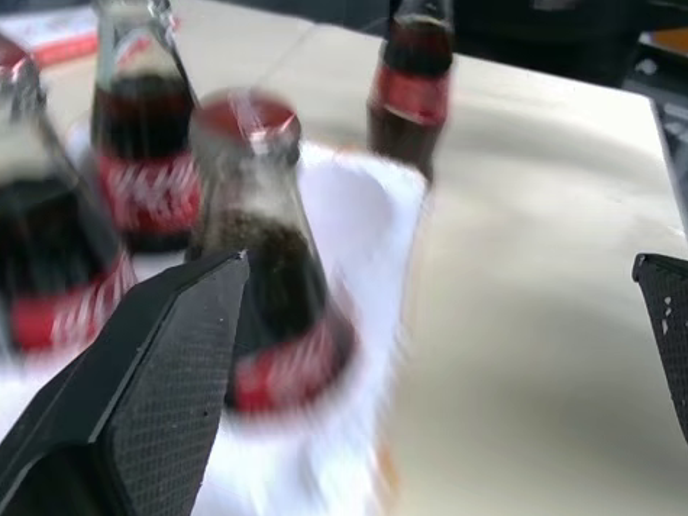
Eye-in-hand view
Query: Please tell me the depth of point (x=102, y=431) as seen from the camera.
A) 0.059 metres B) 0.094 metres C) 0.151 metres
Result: A)
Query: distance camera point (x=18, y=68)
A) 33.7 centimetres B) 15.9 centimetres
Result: B)
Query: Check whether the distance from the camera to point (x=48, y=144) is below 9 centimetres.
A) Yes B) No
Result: B)
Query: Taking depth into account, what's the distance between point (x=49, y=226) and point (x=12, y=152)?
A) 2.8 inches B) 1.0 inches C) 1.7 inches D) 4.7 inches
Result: B)
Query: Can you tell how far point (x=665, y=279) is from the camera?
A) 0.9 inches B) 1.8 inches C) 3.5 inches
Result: C)
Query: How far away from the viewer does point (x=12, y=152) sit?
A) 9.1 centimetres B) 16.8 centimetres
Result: B)
